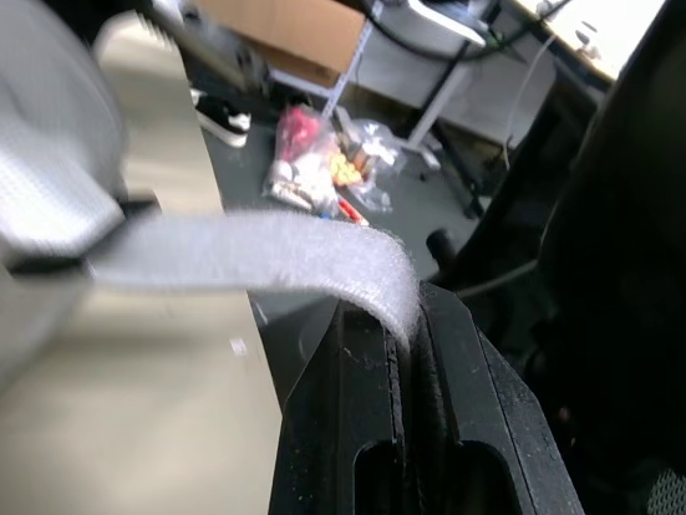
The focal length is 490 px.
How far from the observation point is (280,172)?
4.902ft

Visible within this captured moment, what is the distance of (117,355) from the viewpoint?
5.60 inches

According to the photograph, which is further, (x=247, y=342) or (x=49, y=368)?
(x=247, y=342)

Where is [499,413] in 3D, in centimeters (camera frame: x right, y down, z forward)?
(2.0, 2.0, 6.2)

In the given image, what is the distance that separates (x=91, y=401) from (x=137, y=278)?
0.069 metres

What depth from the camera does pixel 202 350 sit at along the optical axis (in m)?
0.158

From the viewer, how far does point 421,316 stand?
0.249 ft

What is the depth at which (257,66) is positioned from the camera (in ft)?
0.544

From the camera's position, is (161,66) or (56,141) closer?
(56,141)

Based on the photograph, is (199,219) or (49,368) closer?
(199,219)

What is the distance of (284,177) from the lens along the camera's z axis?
58.43 inches

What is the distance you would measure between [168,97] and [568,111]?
1.089 feet

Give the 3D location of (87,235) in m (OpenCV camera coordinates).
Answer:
(-0.043, -0.004, 0.082)

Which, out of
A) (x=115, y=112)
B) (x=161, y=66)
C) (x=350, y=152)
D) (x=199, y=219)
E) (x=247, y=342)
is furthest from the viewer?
(x=350, y=152)

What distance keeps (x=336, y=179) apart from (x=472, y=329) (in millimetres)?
1599

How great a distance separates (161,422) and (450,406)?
0.327 feet

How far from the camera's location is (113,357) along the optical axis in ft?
0.462

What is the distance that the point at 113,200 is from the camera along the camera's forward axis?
9.2 cm

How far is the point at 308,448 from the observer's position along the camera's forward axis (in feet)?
0.198

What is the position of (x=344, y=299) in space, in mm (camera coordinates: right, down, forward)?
(0, 6, 73)

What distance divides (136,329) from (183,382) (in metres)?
0.023

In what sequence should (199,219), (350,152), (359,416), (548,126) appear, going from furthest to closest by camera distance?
(350,152)
(548,126)
(199,219)
(359,416)

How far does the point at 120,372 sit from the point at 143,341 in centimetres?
1.3
